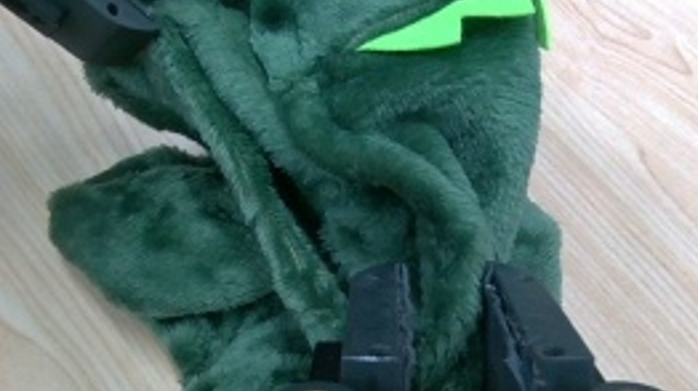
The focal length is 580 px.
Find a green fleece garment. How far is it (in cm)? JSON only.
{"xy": [358, 174], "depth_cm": 11.0}
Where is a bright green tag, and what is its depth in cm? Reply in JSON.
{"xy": [512, 1], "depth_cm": 11.4}
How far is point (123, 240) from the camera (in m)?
0.172
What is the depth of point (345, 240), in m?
0.120
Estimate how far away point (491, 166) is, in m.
0.115
